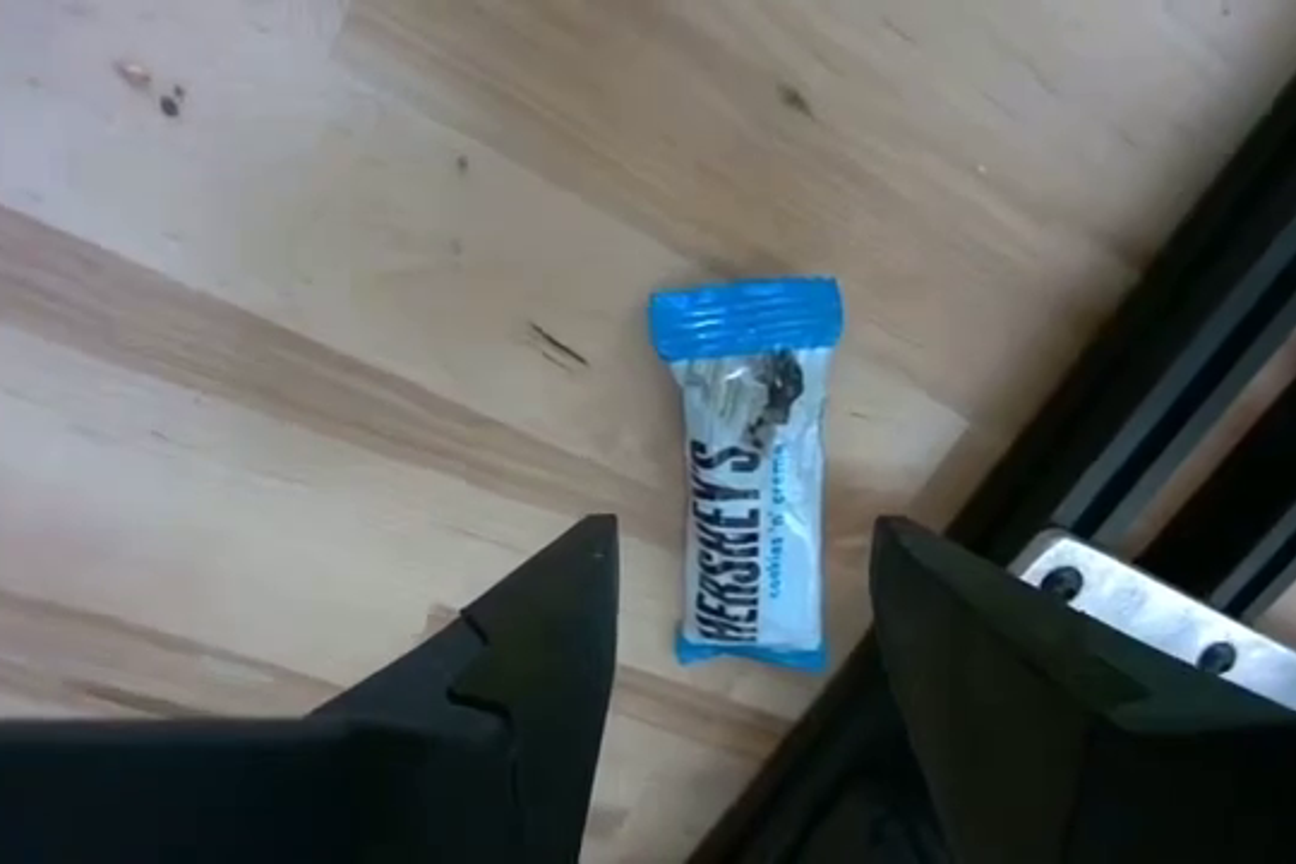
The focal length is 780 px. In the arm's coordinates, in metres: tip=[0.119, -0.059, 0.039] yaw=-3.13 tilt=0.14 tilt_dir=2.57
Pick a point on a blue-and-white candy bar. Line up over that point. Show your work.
Blue-and-white candy bar: at (754, 469)
Spot straight below the gripper: (727, 443)
Gap right in the image: about 0.005 m
Gap up in the image: about -0.005 m
Image right, in the arm's axes = (cos(yaw), sin(yaw)) = (cos(-3.13), sin(-3.13)) = (-1.000, -0.012)
Image up, in the arm's axes = (-sin(yaw), cos(yaw)) = (0.012, -1.000)
Move = gap right * image right + gap up * image up = 0.005 * (-1.000, -0.012) + (-0.005) * (0.012, -1.000) = (-0.005, 0.005) m
New position = tip + move = (0.119, -0.059) + (-0.005, 0.005) = (0.114, -0.054) m
Length of the move = sqrt((-0.005)^2 + 0.005^2) = 0.007 m
Already lined up (within 0.02 m)? 0.007 < 0.02, so yes
